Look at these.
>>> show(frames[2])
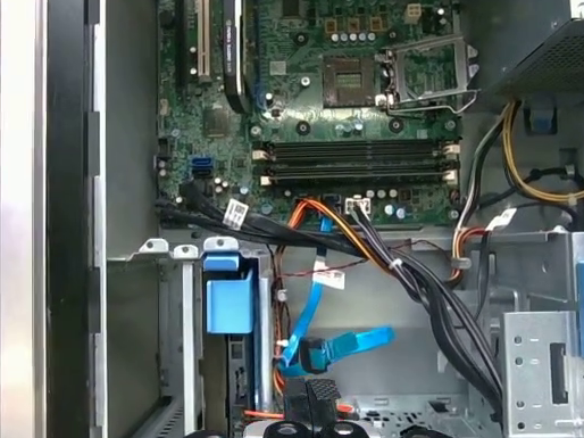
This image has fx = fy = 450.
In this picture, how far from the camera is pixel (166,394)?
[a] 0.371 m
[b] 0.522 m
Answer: a
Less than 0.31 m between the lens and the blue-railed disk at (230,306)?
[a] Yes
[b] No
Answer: a
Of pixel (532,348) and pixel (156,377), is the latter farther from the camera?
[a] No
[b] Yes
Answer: b
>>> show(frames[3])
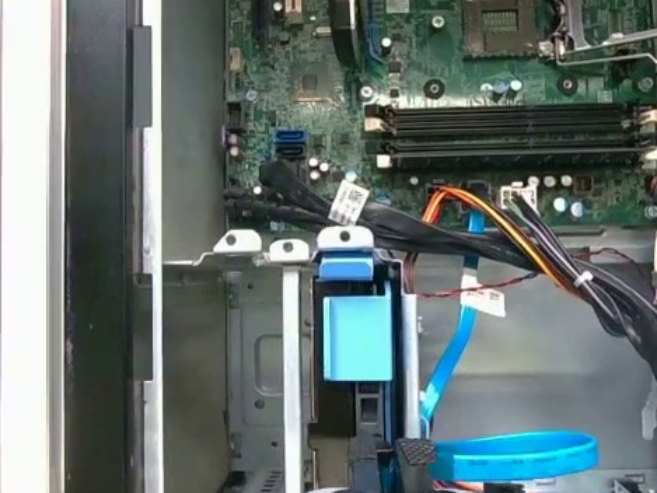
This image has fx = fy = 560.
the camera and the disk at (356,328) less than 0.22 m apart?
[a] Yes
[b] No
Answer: a
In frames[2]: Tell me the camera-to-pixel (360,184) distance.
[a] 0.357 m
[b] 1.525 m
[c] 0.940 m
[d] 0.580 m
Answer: a
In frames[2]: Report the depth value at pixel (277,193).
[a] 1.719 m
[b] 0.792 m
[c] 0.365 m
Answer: c
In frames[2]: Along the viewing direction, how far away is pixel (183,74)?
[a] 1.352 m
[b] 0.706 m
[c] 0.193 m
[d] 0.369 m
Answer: d
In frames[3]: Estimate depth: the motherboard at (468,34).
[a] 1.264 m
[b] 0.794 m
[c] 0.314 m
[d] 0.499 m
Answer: c
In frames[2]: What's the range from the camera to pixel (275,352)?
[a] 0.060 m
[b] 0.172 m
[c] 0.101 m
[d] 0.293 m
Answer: d
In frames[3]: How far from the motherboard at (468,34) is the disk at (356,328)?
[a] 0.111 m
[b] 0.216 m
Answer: b
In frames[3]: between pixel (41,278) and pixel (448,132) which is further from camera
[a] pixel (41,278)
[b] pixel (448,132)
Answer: a
